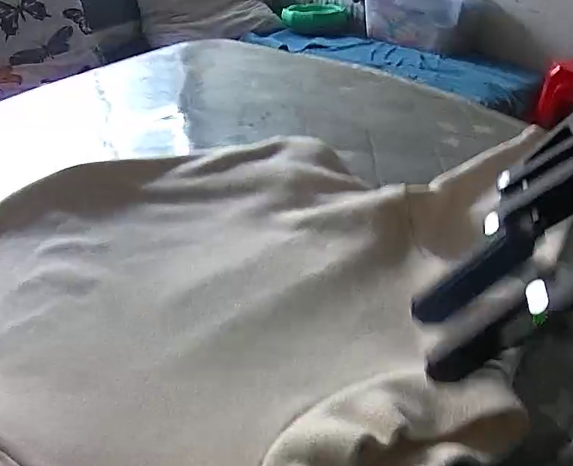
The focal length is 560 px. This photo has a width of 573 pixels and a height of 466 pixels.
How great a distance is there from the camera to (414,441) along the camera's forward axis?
0.178 meters

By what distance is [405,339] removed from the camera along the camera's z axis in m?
0.240

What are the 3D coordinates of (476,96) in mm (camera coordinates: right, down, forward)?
(563, -438, 1616)

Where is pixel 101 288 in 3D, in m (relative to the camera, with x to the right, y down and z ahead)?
(-0.096, 0.026, 0.280)

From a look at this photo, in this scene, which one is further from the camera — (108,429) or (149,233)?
(149,233)

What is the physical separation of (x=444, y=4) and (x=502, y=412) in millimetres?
2059

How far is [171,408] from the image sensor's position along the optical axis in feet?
0.674

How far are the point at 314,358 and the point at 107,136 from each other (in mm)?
325

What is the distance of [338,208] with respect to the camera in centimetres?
32.3

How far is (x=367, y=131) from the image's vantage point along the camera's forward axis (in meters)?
0.470

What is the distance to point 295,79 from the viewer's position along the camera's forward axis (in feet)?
1.985

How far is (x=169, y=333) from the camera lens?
0.246 m

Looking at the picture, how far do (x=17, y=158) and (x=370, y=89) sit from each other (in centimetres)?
35.2

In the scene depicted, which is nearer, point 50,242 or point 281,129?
point 50,242

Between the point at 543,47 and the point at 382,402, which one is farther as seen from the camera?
the point at 543,47

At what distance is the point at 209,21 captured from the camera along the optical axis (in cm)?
224.1

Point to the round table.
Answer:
(278, 88)

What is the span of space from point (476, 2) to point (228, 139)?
1915mm
